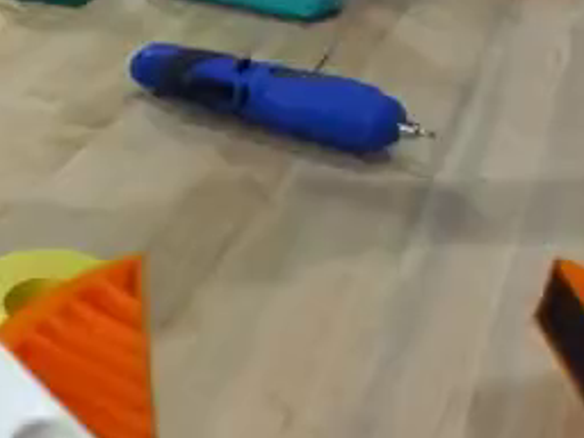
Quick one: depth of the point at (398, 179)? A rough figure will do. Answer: 0.56 meters.
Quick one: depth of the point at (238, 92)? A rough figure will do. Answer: 0.59 meters.
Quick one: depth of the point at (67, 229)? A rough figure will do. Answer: 0.48 meters.
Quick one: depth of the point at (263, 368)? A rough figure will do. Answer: 0.40 meters.
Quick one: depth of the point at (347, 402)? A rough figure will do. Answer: 0.39 meters.
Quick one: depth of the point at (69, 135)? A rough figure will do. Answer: 0.58 meters.
